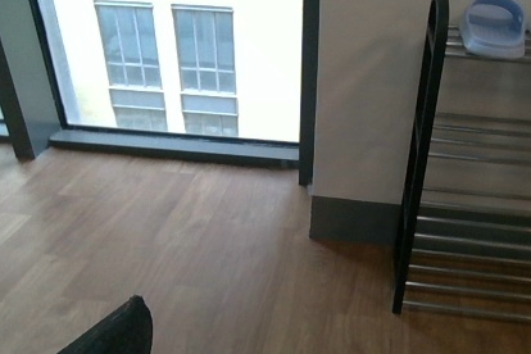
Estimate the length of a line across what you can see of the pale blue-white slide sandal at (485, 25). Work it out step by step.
True size ≈ 9.1 cm
Opposite edges: (459, 24), (523, 27)
Size in the image = √((523 − 459)² + (27 − 24)²) = 64 px
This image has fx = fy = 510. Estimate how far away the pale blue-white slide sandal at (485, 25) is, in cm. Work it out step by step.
Distance from the camera = focal length × true size ÷ size in the image = 510 × 9.1 ÷ 64 = 72.5 cm
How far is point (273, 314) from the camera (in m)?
0.944
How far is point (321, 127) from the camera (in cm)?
105.9
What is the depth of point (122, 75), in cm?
156.5
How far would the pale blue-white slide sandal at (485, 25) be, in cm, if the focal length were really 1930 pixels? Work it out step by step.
Distance from the camera = focal length × true size ÷ size in the image = 1930 × 9.1 ÷ 64 = 274.4 cm
